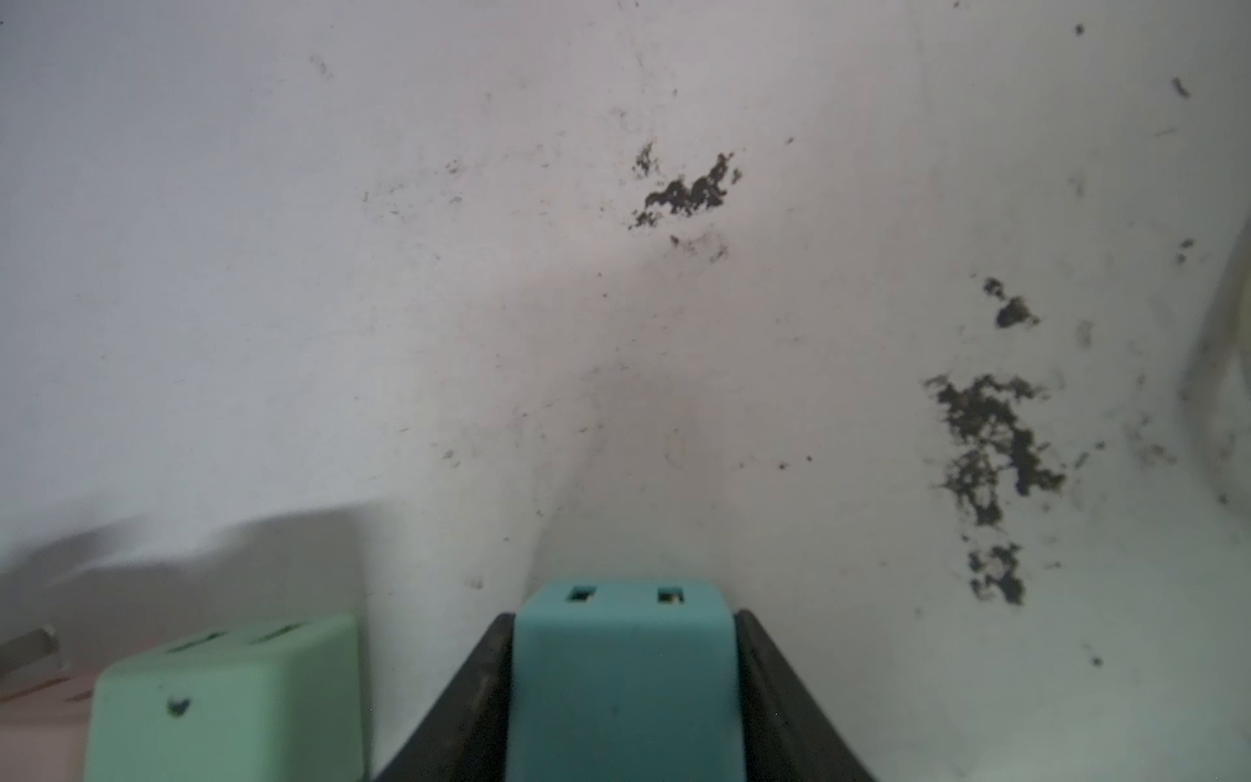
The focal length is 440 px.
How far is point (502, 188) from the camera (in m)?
0.118
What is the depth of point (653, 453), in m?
0.105
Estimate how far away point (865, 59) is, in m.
0.114
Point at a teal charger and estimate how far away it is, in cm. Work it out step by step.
Pixel: (623, 707)
Edge pixels: (512, 680), (738, 680)
Size in the image = 738 - 512 = 226 px
Actual size: about 3.9 cm
Depth = focal length * actual size / size in the image = 440 * 3.9 / 226 = 7.6 cm
